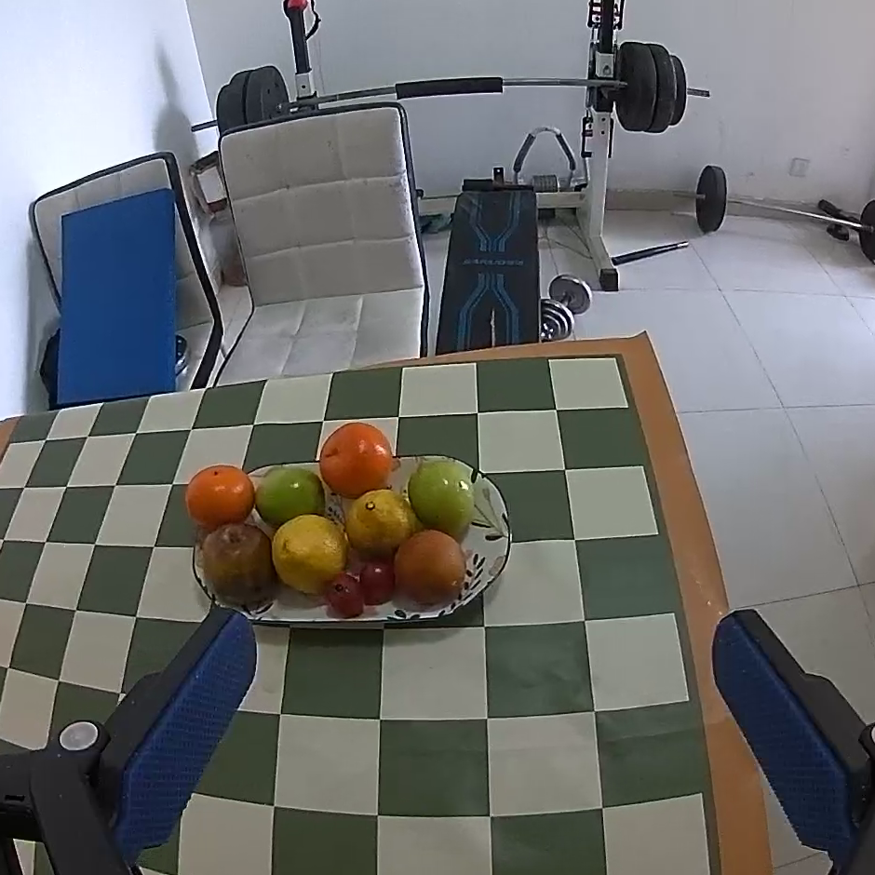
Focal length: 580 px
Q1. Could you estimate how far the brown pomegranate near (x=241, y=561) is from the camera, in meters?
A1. 0.414 m

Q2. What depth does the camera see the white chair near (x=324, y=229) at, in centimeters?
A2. 111.5 cm

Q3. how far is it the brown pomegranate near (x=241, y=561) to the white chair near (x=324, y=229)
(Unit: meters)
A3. 0.904 m

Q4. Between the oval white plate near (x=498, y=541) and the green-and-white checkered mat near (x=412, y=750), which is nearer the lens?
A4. The green-and-white checkered mat

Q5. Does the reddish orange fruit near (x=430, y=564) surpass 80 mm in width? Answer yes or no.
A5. No

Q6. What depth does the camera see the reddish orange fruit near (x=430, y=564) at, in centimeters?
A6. 41.3 cm

